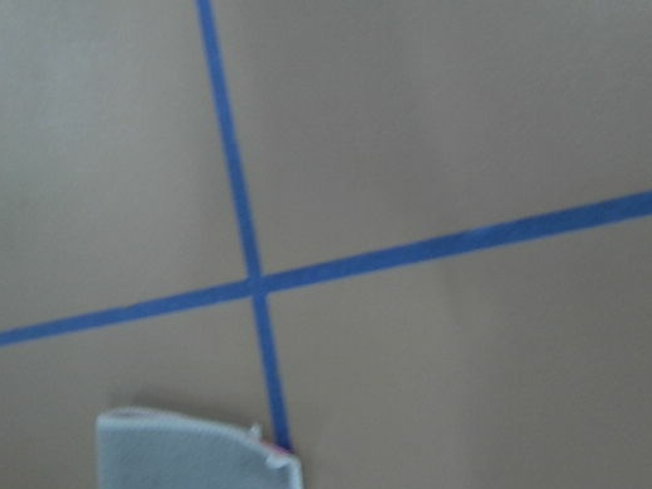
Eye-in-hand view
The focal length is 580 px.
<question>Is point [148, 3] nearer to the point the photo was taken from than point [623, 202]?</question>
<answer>No.</answer>
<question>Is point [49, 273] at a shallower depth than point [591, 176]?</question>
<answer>No.</answer>
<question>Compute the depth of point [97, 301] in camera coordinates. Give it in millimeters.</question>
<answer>380 millimetres.</answer>
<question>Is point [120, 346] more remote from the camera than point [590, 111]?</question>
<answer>Yes.</answer>
